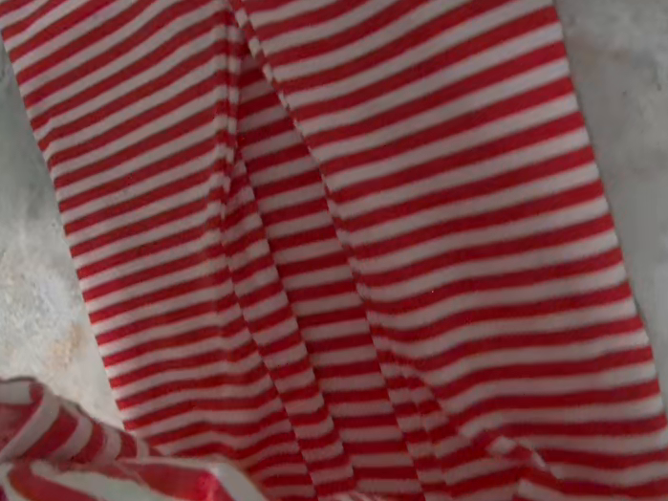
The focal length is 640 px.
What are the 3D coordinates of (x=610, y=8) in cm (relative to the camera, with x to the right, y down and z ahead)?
(7.4, -6.2, 18.6)

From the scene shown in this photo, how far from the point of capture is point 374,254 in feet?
0.715

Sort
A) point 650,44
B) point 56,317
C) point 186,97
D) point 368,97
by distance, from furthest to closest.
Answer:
1. point 56,317
2. point 186,97
3. point 368,97
4. point 650,44

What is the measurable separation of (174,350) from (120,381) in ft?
0.117

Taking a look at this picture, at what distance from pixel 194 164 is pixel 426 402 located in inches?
4.43

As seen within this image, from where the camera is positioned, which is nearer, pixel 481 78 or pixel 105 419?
pixel 481 78

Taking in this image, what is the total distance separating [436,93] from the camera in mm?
200

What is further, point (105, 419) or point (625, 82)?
point (105, 419)

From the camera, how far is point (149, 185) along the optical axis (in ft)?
0.794

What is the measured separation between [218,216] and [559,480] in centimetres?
13.6

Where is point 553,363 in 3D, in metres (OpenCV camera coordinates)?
(0.064, 0.031, 0.205)

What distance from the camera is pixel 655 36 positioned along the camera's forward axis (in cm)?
18.4

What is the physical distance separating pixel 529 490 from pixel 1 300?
0.815 ft

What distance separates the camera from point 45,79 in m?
0.253

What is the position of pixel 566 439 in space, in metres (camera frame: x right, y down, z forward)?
(0.069, 0.053, 0.209)

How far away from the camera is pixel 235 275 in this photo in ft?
0.777

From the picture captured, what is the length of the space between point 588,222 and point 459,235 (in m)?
0.035

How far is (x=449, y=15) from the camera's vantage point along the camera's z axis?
0.636 ft

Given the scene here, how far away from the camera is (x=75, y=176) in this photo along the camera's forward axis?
25.7 cm

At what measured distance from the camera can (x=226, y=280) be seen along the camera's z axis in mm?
236

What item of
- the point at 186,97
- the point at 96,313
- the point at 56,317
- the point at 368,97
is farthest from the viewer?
the point at 56,317

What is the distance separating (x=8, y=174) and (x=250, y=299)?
0.141m

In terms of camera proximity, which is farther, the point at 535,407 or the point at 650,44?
the point at 535,407
